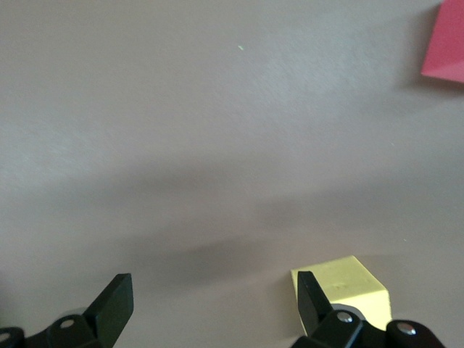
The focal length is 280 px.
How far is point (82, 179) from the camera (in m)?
0.256
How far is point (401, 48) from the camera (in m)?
0.237
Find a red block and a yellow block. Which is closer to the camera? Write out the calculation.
Red block: pixel (444, 63), depth ≈ 21.4 cm
Yellow block: pixel (346, 283), depth ≈ 23.6 cm
Compare the depths: 21.4 < 23.6
Answer: red block
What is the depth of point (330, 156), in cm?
25.2
